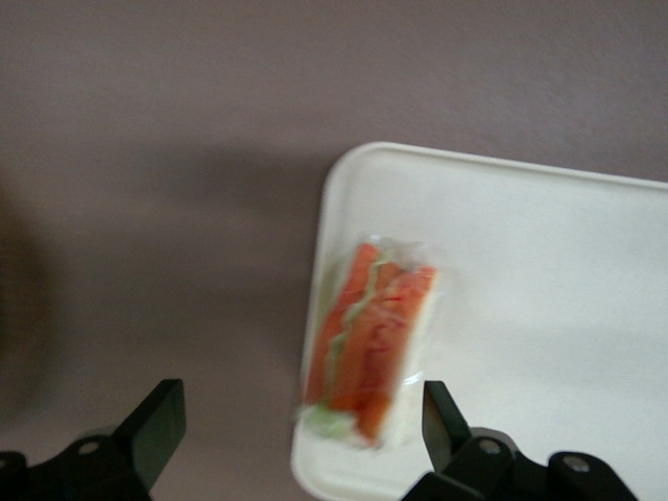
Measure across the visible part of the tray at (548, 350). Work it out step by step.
Real size ≈ 18.4 cm
Opposite edges: (483, 426), (521, 162)
Apparent size = √((521 − 483)² + (426 − 162)²) = 267 px
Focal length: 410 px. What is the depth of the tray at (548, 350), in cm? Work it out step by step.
Depth = focal length × real size ÷ apparent size = 410 × 18.4 ÷ 267 = 28.3 cm
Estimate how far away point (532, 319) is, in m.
0.265
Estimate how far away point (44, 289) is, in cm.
30.7
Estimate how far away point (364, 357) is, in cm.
22.4
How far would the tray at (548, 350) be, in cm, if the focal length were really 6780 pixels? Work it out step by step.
Depth = focal length × real size ÷ apparent size = 6780 × 18.4 ÷ 267 = 467.2 cm
